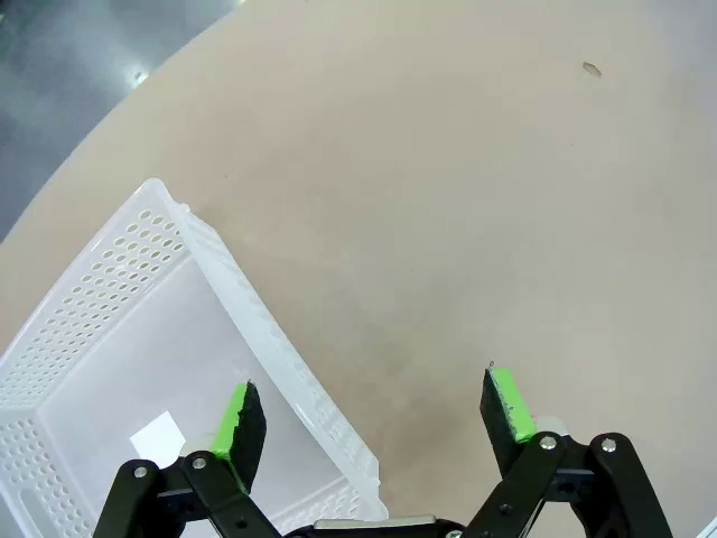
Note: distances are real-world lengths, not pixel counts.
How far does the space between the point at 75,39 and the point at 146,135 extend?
2.024m

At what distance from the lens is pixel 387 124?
0.840ft

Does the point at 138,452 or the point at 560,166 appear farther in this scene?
the point at 138,452

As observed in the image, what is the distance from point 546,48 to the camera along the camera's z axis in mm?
246

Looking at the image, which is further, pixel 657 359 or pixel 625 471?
pixel 657 359

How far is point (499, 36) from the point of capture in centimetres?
25.2

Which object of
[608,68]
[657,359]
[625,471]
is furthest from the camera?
[608,68]

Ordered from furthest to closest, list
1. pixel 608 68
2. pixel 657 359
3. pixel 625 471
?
1. pixel 608 68
2. pixel 657 359
3. pixel 625 471

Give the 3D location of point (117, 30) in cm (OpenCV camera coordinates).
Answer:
(-111.4, -112.6, 139.3)

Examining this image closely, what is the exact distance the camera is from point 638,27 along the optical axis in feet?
0.776

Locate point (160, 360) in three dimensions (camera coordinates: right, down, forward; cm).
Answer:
(-14.2, 6.2, 26.4)

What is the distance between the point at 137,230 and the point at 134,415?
0.147 m

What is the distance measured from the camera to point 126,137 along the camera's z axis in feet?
0.945

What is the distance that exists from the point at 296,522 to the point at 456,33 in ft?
1.192

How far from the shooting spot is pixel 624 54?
23.7 cm

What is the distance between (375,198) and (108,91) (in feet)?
5.517

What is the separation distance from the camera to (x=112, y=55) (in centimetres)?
137.2

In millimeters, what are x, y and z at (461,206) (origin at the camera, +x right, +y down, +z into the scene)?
(64, -42, 244)

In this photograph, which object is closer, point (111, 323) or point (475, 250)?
point (475, 250)

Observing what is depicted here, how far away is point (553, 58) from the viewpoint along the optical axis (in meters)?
0.244

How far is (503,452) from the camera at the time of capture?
0.109 metres

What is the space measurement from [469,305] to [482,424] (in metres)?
0.074

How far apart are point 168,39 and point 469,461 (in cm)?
175.6
